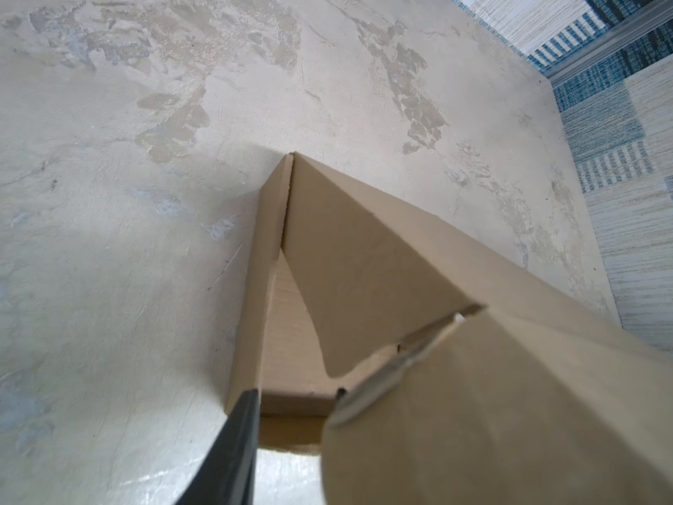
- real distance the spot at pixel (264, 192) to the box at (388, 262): 13.5 centimeters
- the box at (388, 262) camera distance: 9.8 centimeters
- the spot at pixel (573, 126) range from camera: 73.5 centimeters
